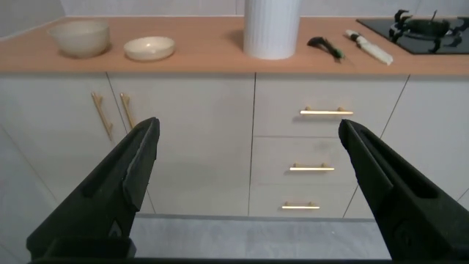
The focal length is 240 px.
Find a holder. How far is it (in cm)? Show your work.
Position in the image: (272, 28)
Opposite edges: (244, 29), (297, 29)
Apparent size = 297 - 244 = 53 px
True size ~ 12.9 cm
Distance from the camera = focal length * true size / apparent size = 240 * 12.9 / 53 = 58.4 cm
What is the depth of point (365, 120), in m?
0.677
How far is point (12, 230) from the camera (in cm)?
82.4
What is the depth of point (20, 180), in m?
0.840
